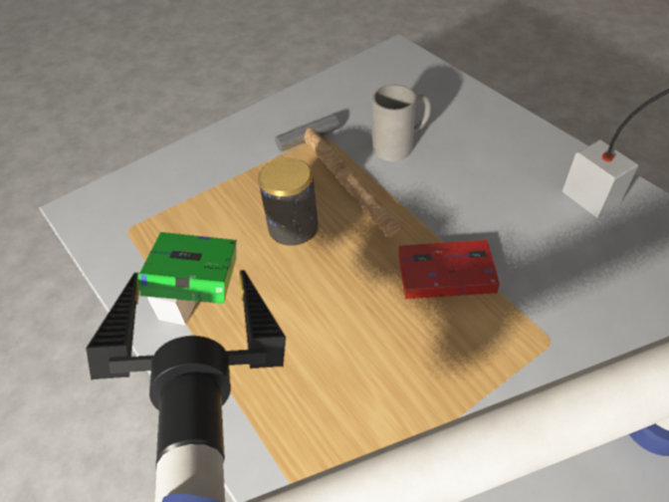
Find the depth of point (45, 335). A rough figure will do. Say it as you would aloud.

One hundred fifty-three centimetres.

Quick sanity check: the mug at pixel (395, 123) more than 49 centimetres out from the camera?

Yes.

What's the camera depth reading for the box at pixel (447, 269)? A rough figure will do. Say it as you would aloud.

Seventy-seven centimetres.

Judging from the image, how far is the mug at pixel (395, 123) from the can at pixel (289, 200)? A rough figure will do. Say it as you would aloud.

Twenty-four centimetres.

